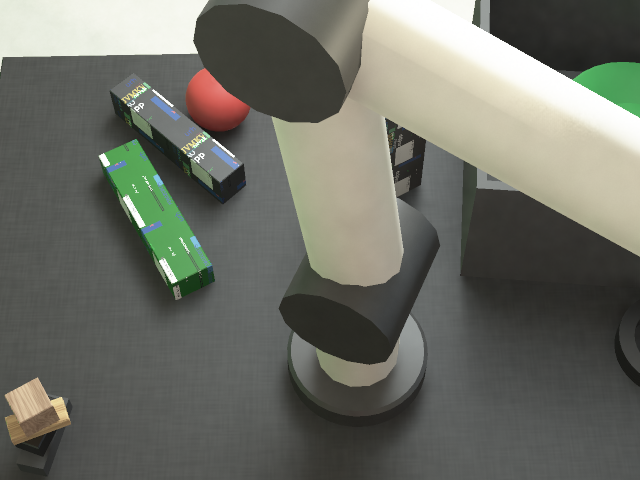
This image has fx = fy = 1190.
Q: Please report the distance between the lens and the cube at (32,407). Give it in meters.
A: 1.10 metres.
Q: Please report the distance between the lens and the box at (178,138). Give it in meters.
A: 1.32 metres.
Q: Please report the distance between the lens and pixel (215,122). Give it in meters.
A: 1.34 metres.
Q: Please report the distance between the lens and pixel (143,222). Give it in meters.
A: 1.27 metres.
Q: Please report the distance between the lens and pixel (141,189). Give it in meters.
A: 1.30 metres.
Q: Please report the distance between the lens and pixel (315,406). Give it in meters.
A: 1.18 metres.
